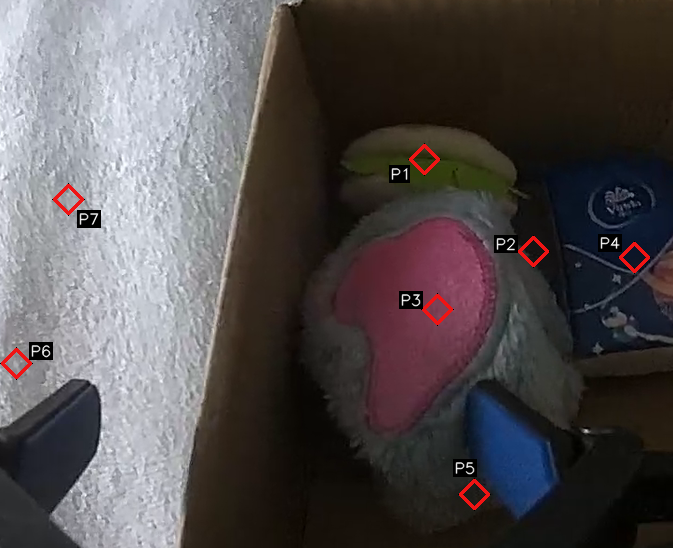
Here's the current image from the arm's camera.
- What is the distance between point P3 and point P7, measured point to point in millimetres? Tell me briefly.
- About 205 millimetres, straight-line.
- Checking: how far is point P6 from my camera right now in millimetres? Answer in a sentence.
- I'd estimate 259 millimetres.
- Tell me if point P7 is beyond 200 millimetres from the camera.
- yes
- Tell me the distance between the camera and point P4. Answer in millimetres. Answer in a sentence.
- I'd say 201 millimetres.
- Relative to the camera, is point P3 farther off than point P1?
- no
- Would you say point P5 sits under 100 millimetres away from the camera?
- no
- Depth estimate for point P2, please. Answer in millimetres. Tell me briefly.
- Somewhere near 225 millimetres.
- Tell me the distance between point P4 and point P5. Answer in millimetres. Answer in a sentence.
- The distance is about 92 millimetres.
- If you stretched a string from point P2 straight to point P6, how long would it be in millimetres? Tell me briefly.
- Looks like 204 millimetres.
